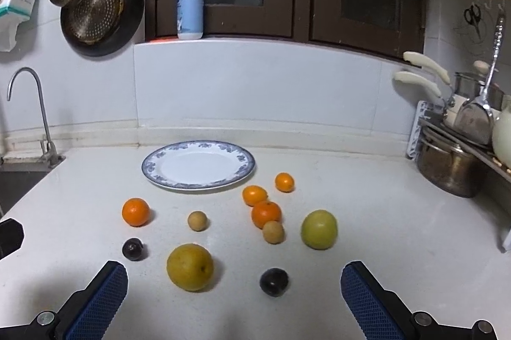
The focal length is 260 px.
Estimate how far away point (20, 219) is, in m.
0.33
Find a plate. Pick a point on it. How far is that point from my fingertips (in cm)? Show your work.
Where the fingertips would meet: pixel (236, 257), depth ≈ 12.9 cm
Plate: pixel (197, 165), depth ≈ 51.4 cm
Ahead = object depth - fingertip depth = 51.4 - 12.9 = 38.5 cm
Right of the fingertips ≈ -7.3 cm
Down from the fingertips ≈ -7.7 cm
Straight-line distance = sqrt(ahead^2 + right^2 + down^2) = sqrt(38.5^2 + (-7.3)^2 + (-7.7)^2) = 39.9 cm
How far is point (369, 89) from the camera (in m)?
0.54
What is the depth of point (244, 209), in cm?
39.2
